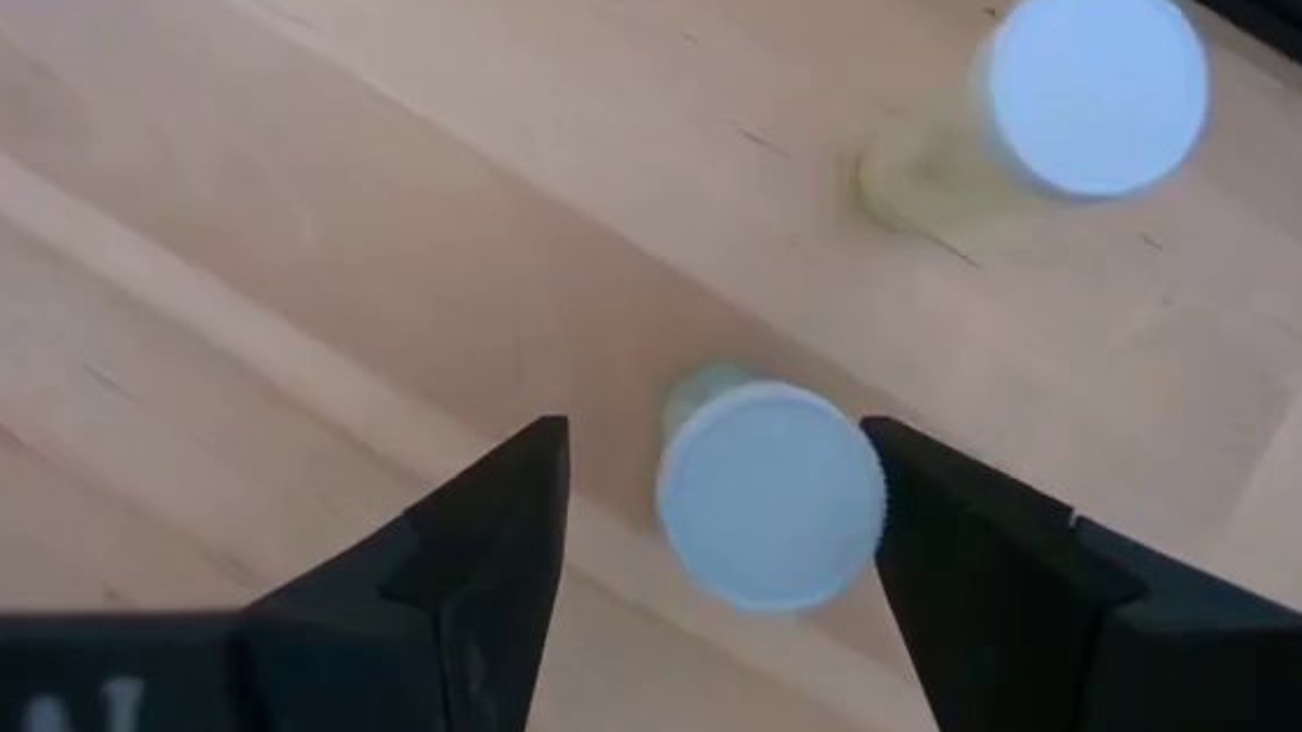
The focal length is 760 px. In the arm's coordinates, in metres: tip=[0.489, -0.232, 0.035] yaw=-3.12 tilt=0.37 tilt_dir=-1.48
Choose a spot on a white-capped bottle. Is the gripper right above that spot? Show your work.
White-capped bottle: pixel (766, 493)
Where the gripper would land: (730, 448)
Offset right in the picture ≈ 0.002 m
Offset up in the picture ≈ -0.001 m
Picture right, in the arm's axes = (cos(yaw), sin(yaw)) = (cos(-3.12), sin(-3.12)) = (-1.000, -0.022)
Picture up, in the arm's axes = (-sin(yaw), cos(yaw)) = (0.022, -1.000)
Move = offset right × picture right + offset up × picture up = 0.002 × (-1.000, -0.022) + (-0.001) × (0.022, -1.000) = (-0.002, 0.001) m
New position = tip + move = (0.489, -0.232) + (-0.002, 0.001) = (0.487, -0.231) m
Distance to move = √((-0.002)² + 0.001²) = 0.002 m
Lined up (within 0.02 m)? 0.002 < 0.02, so yes
